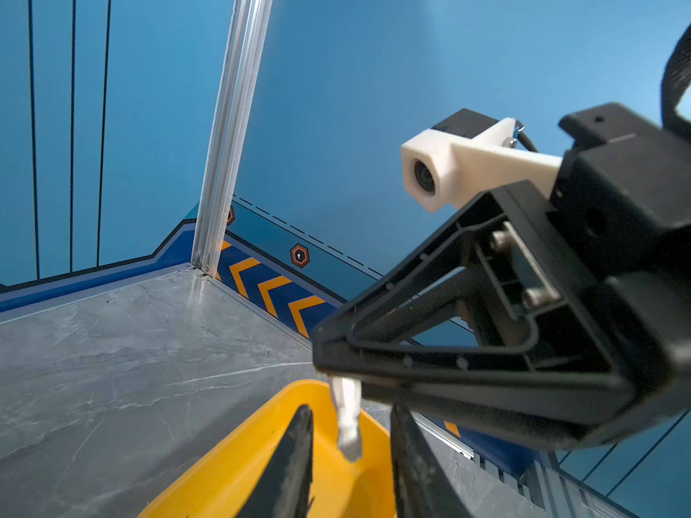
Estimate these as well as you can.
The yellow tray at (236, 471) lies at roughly 303 mm from the camera.
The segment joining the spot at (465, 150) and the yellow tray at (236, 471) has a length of 346 mm.
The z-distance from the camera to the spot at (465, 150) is 135 mm.
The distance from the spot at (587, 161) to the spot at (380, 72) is 457 mm.
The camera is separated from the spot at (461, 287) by 117 mm.
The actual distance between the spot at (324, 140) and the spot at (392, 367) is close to 487 mm.
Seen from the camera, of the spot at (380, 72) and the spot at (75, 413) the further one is the spot at (380, 72).
